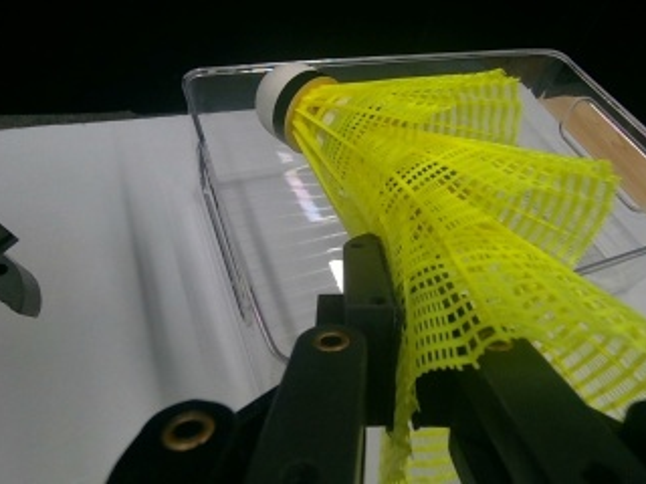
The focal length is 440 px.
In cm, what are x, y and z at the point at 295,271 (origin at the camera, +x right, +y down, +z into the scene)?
(-1.5, 1.6, 24.6)

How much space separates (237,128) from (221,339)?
0.510 ft

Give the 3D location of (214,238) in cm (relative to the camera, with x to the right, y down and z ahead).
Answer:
(-6.0, -0.2, 25.1)

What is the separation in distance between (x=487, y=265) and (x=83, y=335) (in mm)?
195

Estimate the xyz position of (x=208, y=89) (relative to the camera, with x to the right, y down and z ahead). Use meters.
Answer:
(-0.057, -0.076, 0.222)

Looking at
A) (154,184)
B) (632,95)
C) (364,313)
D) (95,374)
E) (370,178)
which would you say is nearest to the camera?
(364,313)

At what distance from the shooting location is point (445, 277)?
7.9 centimetres

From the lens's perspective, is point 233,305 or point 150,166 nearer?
point 233,305

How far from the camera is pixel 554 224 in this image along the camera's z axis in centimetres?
11.8

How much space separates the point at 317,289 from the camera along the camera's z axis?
241 mm

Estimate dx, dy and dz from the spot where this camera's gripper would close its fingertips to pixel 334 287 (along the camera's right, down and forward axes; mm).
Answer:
(-9, 17, 132)

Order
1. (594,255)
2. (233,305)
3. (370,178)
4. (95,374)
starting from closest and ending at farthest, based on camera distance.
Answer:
(370,178)
(95,374)
(233,305)
(594,255)

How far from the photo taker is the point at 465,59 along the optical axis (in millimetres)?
270

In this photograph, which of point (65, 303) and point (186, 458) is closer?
point (186, 458)

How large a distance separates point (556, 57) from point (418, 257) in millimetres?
284

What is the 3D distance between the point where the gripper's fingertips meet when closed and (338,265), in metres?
0.140

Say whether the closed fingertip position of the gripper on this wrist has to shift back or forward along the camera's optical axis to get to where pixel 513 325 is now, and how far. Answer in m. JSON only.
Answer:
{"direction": "back", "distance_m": 0.040}

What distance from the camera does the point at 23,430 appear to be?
18.2cm

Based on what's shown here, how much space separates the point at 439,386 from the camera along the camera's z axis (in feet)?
0.235

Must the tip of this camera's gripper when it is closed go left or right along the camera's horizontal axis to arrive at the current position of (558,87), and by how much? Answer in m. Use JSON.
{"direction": "right", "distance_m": 0.153}

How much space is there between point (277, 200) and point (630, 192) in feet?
1.010

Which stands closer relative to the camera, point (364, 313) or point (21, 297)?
point (364, 313)

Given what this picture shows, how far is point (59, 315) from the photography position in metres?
0.212

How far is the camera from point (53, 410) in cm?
18.8

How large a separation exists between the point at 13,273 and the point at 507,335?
120 millimetres

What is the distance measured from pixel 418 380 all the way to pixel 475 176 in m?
0.054

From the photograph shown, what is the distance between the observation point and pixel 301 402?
0.058 m
